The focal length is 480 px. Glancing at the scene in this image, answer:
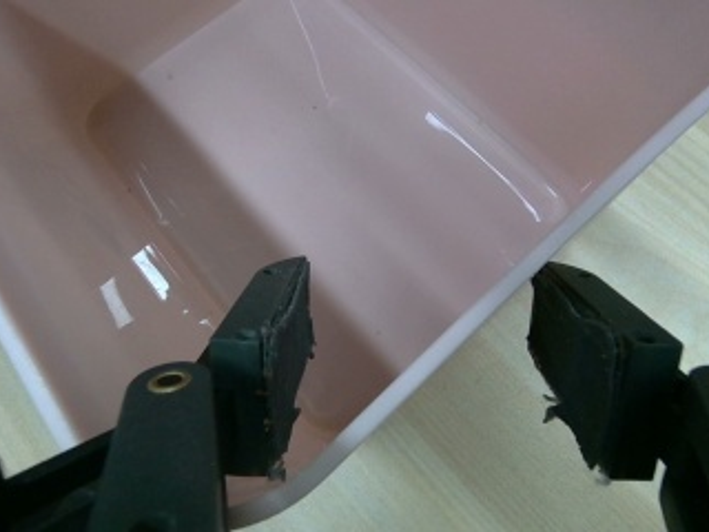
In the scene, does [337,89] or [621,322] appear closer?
[621,322]

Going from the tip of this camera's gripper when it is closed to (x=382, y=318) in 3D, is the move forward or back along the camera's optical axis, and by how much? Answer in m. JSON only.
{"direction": "forward", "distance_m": 0.086}

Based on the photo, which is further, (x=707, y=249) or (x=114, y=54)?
(x=114, y=54)

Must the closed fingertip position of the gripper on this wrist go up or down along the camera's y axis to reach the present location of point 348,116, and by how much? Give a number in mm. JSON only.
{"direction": "up", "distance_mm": 77}

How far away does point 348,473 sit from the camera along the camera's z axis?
0.603 feet

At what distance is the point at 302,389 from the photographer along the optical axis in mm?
194

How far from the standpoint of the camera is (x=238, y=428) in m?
0.075

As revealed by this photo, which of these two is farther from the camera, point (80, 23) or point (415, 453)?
point (80, 23)

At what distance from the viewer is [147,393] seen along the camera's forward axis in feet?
0.221

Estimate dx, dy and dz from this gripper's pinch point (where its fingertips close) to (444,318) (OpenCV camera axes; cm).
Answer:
(2.2, 1.5, 8.3)

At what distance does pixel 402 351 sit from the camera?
19.4 cm

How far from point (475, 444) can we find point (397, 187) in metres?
0.112

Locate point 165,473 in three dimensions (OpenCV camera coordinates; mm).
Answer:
(-21, 23, 54)

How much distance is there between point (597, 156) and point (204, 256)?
172 millimetres

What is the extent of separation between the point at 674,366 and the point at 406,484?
0.442ft

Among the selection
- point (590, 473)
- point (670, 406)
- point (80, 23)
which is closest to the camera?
point (670, 406)

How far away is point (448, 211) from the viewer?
0.208 meters

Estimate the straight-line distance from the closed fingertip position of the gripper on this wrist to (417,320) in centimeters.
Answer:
8.7

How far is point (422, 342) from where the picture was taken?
7.61 inches

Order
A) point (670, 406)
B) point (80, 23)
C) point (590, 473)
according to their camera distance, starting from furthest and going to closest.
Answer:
point (80, 23)
point (590, 473)
point (670, 406)

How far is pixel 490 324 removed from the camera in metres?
0.194

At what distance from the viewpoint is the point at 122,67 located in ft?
0.791

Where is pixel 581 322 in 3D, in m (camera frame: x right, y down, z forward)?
(0.038, 0.009, 0.078)

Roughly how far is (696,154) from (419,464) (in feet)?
0.591

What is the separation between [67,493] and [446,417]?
0.477 feet

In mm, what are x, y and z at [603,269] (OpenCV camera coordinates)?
(104, 1, 195)

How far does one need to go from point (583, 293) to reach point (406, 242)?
12.6 centimetres
